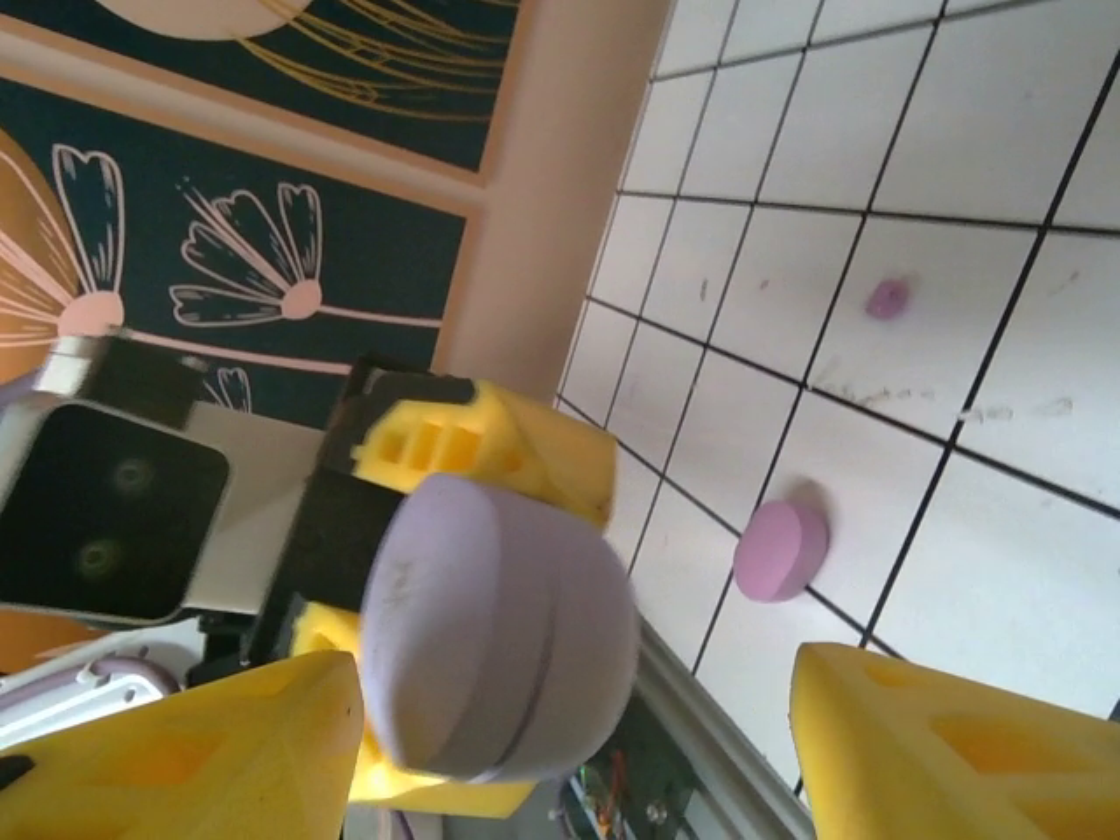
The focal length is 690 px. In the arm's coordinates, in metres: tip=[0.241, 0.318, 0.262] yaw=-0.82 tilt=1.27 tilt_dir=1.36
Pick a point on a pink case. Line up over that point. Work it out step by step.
Pink case: at (779, 548)
Spot straight below the gripper: (574, 682)
Error right in the picture ≈ -0.177 m, ignoring height (the point only appears right of the landing spot because of the viewpoint)
Error up in the picture ≈ 0.087 m
Picture right, in the arm's axes = (cos(yaw), sin(yaw)) = (cos(-0.82), sin(-0.82)) = (0.682, -0.731)
Picture up, in the arm's axes = (-sin(yaw), cos(yaw)) = (0.731, 0.682)
Move = error right × picture right + error up × picture up = -0.177 × (0.682, -0.731) + 0.087 × (0.731, 0.682) = (-0.057, 0.189) m
New position = tip + move = (0.241, 0.318) + (-0.057, 0.189) = (0.184, 0.507) m
Length of the move = √((-0.057)² + 0.189²) = 0.197 m
Lined up to begin with (within 0.02 m)? 0.197 ≥ 0.02, so no
